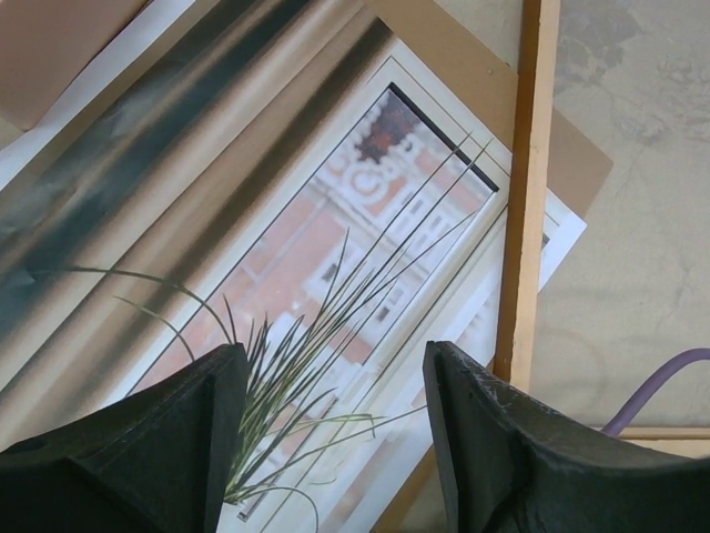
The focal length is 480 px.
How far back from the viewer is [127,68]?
0.27 metres

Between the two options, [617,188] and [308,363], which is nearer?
[308,363]

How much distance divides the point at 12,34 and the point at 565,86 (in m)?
0.33

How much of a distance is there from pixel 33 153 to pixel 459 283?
258 millimetres

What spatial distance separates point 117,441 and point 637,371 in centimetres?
37.8

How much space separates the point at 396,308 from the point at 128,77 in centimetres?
20.5

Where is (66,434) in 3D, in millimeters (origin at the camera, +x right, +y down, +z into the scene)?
(-47, 27, 77)

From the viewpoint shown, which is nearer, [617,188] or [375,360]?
[375,360]

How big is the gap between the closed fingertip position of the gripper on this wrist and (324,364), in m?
0.15

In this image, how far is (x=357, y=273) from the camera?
297mm

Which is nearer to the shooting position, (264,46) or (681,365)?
(264,46)

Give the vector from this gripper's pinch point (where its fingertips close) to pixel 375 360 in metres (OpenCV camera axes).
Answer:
(0.018, 0.032, 0.151)

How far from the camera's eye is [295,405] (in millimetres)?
287

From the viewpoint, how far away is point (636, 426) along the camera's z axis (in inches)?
13.86

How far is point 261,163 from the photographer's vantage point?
28.4 centimetres

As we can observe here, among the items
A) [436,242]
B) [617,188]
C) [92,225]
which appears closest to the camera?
[92,225]

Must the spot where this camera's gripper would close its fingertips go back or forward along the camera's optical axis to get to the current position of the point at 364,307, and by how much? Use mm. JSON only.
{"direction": "forward", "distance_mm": 150}

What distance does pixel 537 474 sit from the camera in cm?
6.5

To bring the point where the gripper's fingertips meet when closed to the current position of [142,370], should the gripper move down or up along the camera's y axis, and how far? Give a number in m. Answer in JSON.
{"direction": "down", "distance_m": 0.032}

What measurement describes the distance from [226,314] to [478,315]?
0.530 feet

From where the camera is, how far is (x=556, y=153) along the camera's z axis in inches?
13.19

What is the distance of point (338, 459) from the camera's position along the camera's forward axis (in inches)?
11.51

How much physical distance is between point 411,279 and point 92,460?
9.93 inches

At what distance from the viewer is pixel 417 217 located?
0.31m

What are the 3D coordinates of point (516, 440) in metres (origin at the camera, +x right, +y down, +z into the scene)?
(0.026, 0.028, 0.075)

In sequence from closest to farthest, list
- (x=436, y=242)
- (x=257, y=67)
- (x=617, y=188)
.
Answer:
(x=257, y=67), (x=436, y=242), (x=617, y=188)

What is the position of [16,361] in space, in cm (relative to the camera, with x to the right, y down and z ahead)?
(-17.9, 5.0, 25.1)
